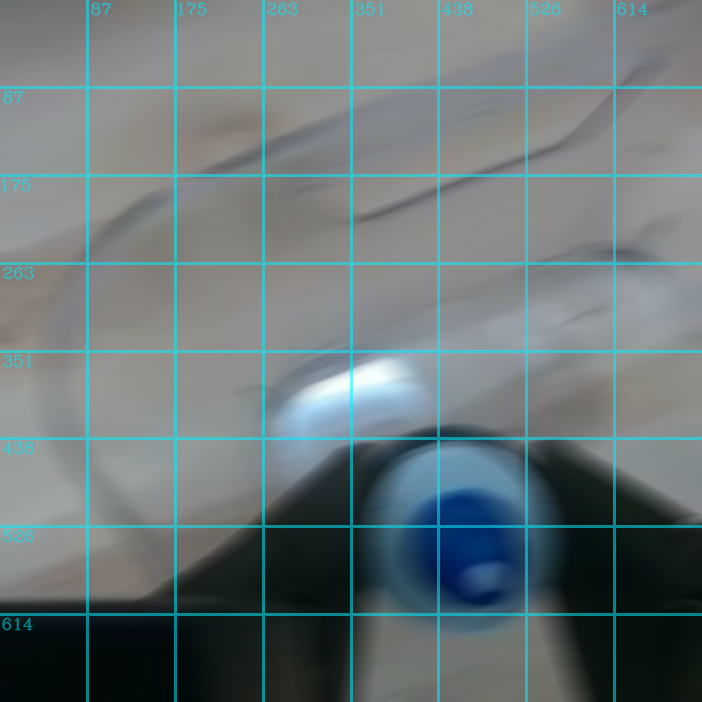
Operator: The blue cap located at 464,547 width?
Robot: 1.4 cm
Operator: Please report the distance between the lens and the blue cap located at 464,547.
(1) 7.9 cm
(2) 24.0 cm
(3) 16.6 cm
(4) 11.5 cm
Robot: (1) 7.9 cm
